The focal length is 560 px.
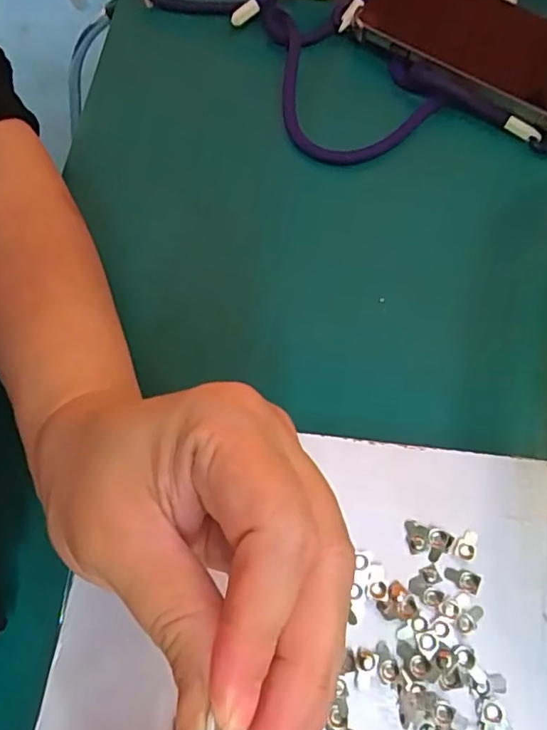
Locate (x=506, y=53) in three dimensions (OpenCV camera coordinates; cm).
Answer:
(16.4, -21.9, 39.5)

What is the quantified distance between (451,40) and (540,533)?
1.128ft

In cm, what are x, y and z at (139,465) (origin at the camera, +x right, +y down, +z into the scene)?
(-3.7, 2.8, 15.2)

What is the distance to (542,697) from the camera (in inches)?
8.21

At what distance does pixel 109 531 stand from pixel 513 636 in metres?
0.17

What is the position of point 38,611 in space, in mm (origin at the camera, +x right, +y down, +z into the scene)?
(-104, 109, 245)

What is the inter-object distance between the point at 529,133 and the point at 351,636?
0.983ft

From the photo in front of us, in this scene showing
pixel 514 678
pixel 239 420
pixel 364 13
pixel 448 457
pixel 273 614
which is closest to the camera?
pixel 273 614

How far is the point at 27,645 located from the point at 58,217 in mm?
191

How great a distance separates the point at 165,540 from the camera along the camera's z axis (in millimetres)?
144

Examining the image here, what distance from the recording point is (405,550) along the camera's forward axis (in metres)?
0.23

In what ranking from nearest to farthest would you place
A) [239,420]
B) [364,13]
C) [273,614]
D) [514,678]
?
[273,614] → [239,420] → [514,678] → [364,13]

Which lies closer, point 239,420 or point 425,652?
point 239,420

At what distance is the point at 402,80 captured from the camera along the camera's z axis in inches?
14.34

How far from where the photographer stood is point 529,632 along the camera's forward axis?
218 millimetres

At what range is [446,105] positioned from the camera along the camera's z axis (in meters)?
0.35

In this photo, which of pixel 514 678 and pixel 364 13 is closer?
pixel 514 678

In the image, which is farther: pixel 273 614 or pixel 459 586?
pixel 459 586

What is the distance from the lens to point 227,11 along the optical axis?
1.267 ft

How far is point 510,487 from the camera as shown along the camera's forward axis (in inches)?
9.44

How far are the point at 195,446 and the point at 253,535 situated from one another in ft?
0.10

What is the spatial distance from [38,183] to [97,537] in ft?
0.62

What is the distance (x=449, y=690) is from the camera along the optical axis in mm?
207
